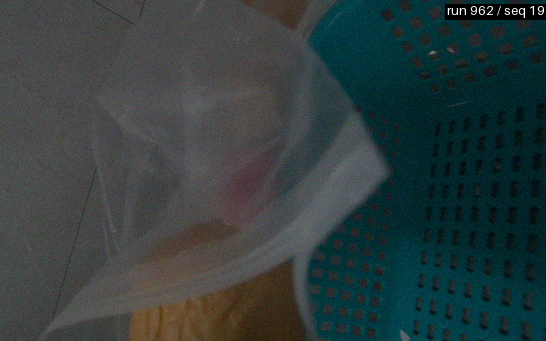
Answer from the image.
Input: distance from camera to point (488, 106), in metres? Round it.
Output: about 0.23 metres
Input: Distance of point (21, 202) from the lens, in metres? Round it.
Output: about 0.38 metres
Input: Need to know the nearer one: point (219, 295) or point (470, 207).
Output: point (219, 295)
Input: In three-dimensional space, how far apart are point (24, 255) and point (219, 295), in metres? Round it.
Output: about 0.50 metres
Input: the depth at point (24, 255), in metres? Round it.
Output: about 0.39 metres
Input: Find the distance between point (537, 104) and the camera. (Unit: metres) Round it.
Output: about 0.21 metres
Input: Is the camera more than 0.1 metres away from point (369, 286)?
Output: yes
